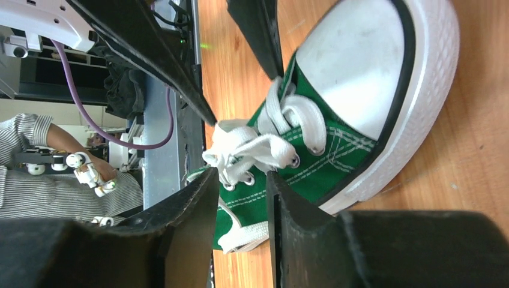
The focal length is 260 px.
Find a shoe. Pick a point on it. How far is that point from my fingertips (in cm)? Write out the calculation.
Where the fingertips would meet: pixel (241, 173), depth ≈ 14.9 cm
Shoe: pixel (336, 129), depth ≈ 12.3 cm
Forward = object depth - fingertip depth = 12.3 - 14.9 = -2.6 cm
Right of the fingertips ≈ 4.6 cm
Down from the fingertips ≈ -2.4 cm
Straight-line distance = √(forward² + right² + down²) = √((-2.6)² + 4.6² + (-2.4)²) = 5.8 cm
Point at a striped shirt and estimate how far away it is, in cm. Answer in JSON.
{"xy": [43, 196], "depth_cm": 83.7}
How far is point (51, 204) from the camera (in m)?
0.840
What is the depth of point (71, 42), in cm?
34.5
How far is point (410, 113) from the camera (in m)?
0.104
